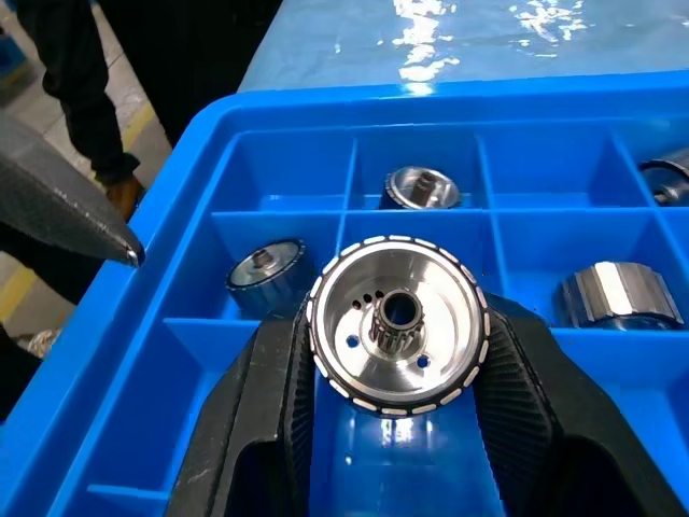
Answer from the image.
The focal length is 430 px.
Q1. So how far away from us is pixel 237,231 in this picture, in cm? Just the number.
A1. 16.3

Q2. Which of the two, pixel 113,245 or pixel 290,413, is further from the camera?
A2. pixel 113,245

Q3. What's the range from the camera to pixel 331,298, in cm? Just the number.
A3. 8.6

